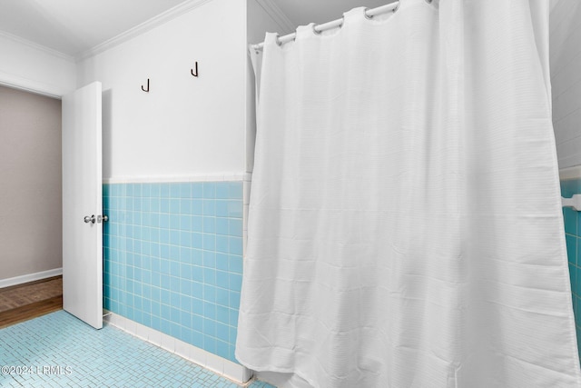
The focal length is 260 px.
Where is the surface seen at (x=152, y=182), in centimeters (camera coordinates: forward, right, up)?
(175, -94, 8)

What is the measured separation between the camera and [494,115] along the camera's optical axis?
0.89 m

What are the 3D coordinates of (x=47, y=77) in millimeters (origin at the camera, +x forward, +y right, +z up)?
(2117, -2003, 958)

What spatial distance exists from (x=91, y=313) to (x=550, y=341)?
2606mm

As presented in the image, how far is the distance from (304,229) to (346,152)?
1.36 ft

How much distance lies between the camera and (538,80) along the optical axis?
803 millimetres

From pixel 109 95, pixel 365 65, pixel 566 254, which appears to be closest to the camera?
pixel 566 254

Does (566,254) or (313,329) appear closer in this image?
(566,254)

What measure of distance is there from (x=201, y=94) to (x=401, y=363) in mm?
1673

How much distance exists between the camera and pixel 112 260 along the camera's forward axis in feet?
6.52

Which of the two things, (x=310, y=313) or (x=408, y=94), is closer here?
(x=408, y=94)

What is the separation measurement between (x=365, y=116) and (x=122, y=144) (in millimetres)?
1802

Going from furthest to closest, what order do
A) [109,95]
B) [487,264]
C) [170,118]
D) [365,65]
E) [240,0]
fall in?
[109,95], [170,118], [240,0], [365,65], [487,264]

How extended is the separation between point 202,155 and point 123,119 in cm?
88

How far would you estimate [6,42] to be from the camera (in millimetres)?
1895

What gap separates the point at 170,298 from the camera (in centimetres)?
168

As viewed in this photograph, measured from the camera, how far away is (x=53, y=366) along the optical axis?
150 centimetres

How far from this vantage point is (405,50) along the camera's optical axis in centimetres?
104

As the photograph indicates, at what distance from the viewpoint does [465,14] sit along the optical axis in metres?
0.95

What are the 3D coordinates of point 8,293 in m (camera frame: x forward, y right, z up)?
(2.61, -2.86, -1.00)

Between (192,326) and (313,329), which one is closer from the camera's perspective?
(313,329)

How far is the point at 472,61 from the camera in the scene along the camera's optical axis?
0.94 meters

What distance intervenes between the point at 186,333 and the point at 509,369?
1604mm
